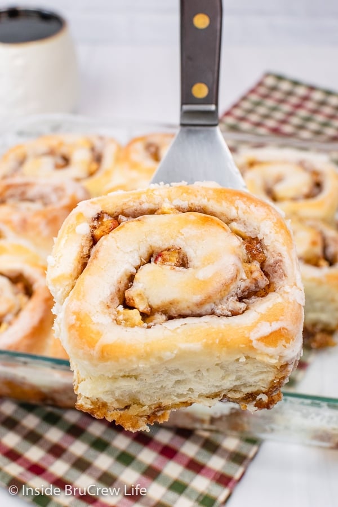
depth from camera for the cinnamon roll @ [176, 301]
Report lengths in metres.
0.324 metres.
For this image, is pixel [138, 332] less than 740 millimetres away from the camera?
Yes.
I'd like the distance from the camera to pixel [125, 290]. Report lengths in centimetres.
33.1 centimetres.
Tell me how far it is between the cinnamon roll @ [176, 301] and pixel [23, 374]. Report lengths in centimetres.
14.6 centimetres.
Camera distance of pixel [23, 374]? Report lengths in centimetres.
44.6 centimetres.
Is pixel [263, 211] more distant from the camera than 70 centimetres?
No.
